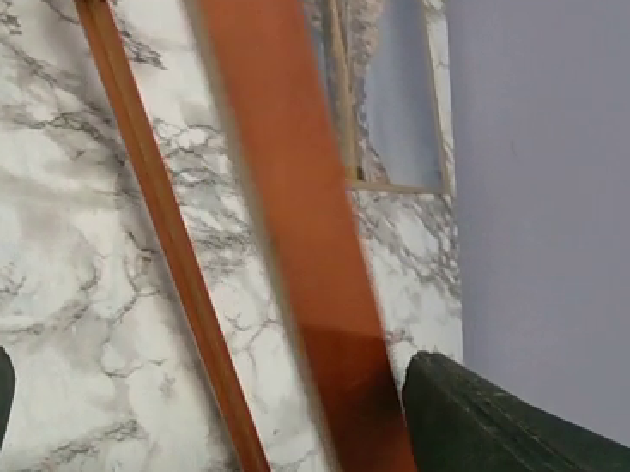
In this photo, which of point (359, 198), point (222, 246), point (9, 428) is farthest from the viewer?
point (359, 198)

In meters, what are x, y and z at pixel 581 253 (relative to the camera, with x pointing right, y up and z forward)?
(0.329, -0.023, 0.879)

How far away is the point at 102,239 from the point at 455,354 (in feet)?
1.909

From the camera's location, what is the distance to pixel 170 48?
1.680 ft

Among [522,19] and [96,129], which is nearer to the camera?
[96,129]

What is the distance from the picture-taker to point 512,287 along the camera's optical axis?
914 millimetres

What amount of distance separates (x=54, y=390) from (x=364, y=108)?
1.598ft

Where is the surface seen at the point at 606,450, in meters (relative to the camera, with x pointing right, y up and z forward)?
(0.039, -0.029, 0.094)

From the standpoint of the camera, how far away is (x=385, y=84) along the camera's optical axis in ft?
2.677

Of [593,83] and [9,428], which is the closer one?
[9,428]

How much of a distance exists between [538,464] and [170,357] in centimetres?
40.2

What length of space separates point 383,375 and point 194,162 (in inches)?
15.14

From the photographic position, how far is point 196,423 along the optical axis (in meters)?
0.475

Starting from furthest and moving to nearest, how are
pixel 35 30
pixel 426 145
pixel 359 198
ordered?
pixel 426 145, pixel 359 198, pixel 35 30

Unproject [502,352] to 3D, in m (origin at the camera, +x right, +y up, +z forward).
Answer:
(0.243, -0.154, 0.903)

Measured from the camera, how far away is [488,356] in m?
0.912

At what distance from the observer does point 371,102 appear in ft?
2.554

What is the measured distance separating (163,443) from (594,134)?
27.33 inches

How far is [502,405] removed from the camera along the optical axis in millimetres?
110

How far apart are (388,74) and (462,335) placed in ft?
1.157

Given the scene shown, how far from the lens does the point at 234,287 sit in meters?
0.534

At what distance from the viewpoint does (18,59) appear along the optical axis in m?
0.395

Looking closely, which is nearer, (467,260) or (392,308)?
(392,308)
